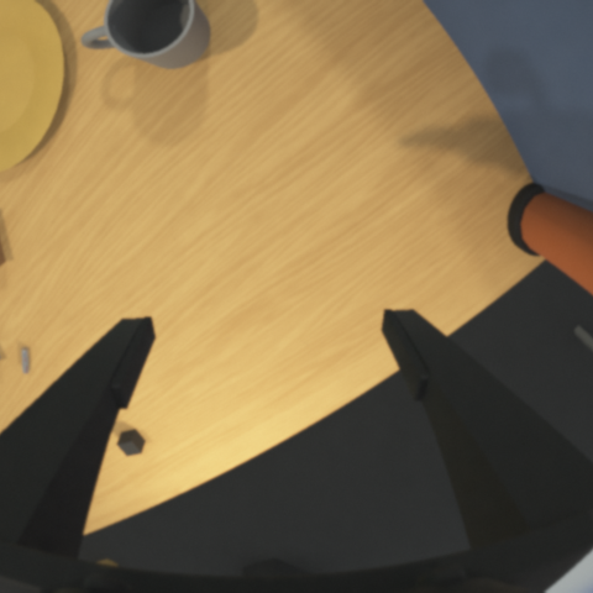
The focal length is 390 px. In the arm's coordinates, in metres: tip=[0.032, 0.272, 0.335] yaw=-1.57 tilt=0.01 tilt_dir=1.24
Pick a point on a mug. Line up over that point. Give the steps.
Mug: pixel (153, 31)
Going straight down, the gripper lands at: (267, 168)
Gap right in the picture ≈ -0.105 m
Gap up in the picture ≈ 0.150 m
Picture right, in the arm's axes = (cos(yaw), sin(yaw)) = (cos(-1.57), sin(-1.57)) = (0.001, -1.000)
Picture up, in the arm's axes = (-sin(yaw), cos(yaw)) = (1.000, 0.001)
Move = gap right × picture right + gap up × picture up = -0.105 × (0.001, -1.000) + 0.150 × (1.000, 0.001) = (0.150, 0.105) m
Goal = tip + move = (0.032, 0.272) + (0.150, 0.105) = (0.182, 0.377) m
Length of the move = √(0.150² + 0.105²) = 0.183 m
Already lined up (within 0.02 m)? 0.183 ≥ 0.02, so no
